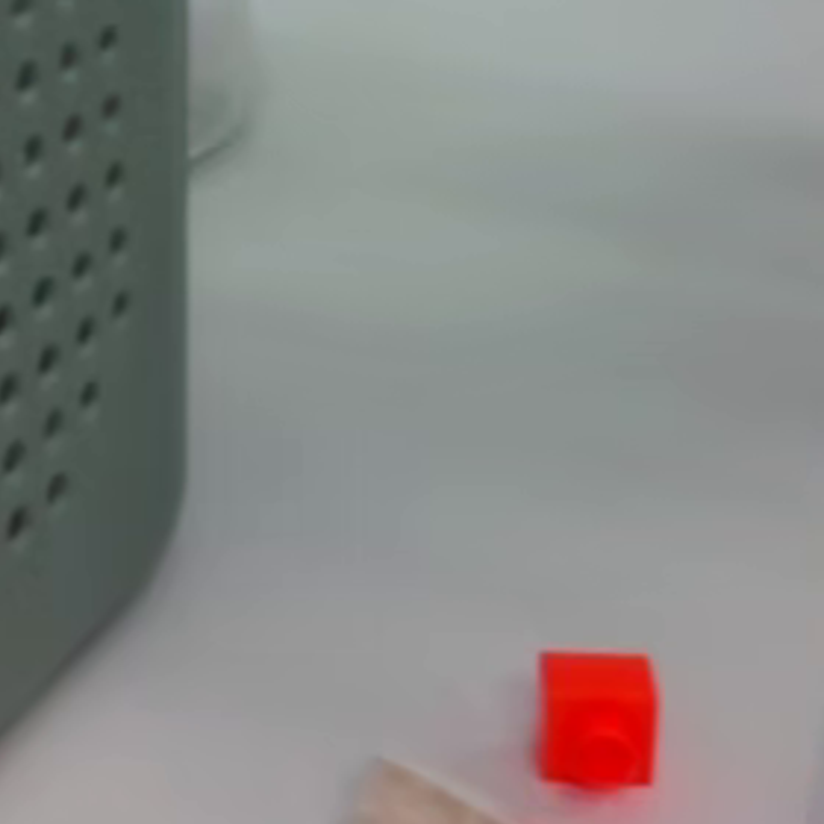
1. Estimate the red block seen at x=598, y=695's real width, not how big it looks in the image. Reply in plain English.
The real width of the red block seen at x=598, y=695 is roughly 1.6 cm.
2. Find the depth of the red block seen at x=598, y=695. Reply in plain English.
The camera sees the red block seen at x=598, y=695 at a depth of 25.0 cm.
